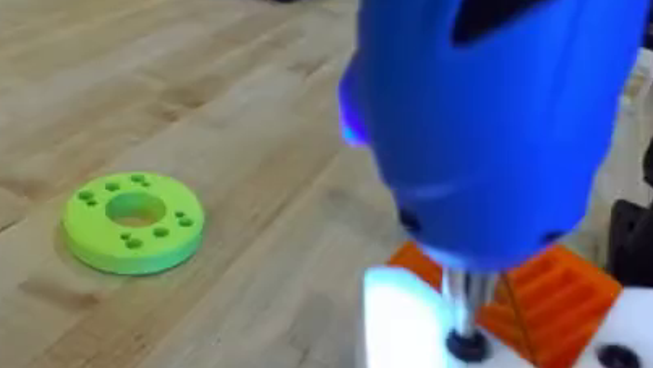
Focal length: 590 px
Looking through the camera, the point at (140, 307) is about 35.2 centimetres away.
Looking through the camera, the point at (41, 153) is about 45.7 centimetres away.
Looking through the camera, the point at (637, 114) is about 74.6 centimetres away.
